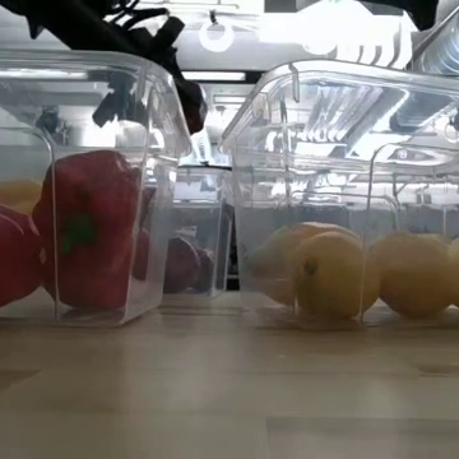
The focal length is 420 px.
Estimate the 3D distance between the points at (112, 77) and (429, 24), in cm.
40.3
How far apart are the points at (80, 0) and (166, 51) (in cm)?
12.2
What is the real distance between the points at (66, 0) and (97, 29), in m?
0.044
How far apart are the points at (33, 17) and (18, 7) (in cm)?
4.6
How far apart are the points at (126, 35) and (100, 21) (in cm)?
4.2
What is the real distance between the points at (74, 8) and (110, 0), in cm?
5.4
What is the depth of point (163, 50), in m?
0.500
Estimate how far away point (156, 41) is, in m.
0.496
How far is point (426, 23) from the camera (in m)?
0.514
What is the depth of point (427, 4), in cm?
49.5
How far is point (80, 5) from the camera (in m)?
0.502
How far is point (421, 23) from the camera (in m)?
0.514
